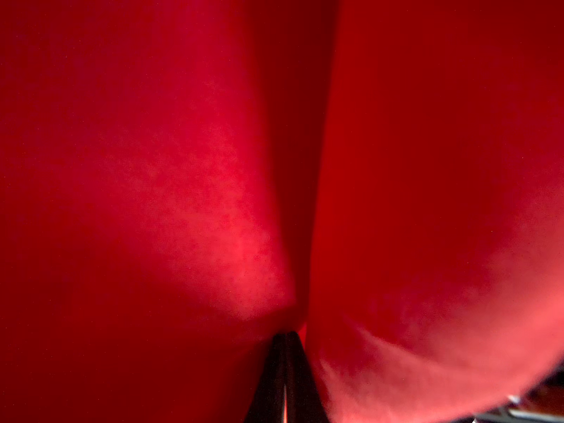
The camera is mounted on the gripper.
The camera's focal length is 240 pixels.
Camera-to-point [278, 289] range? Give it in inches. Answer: 3.6 inches
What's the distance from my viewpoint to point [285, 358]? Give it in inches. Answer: 3.1 inches
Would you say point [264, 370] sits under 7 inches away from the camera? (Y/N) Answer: Y
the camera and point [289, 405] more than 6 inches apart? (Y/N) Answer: N
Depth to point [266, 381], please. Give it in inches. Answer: 2.7 inches
